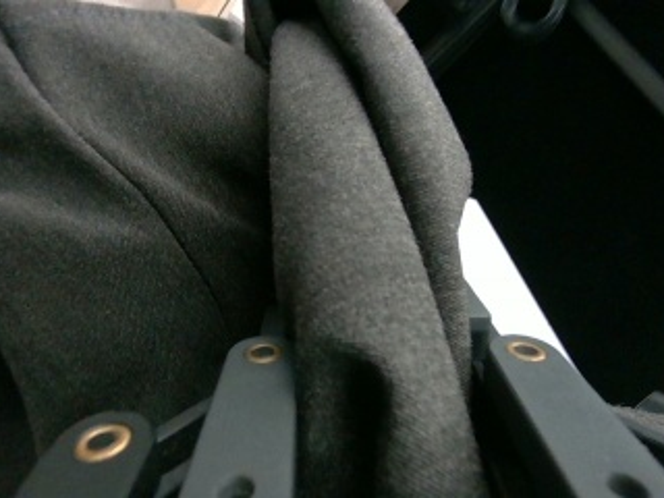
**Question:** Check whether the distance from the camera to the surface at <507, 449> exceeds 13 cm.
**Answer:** Nope

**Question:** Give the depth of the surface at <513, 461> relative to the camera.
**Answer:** 6.6 cm

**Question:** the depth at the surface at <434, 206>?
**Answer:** 8.0 cm

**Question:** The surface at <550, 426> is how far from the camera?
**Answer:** 5.6 cm

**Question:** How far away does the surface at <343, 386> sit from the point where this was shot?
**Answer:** 6.7 cm

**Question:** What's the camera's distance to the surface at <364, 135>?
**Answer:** 8.3 cm

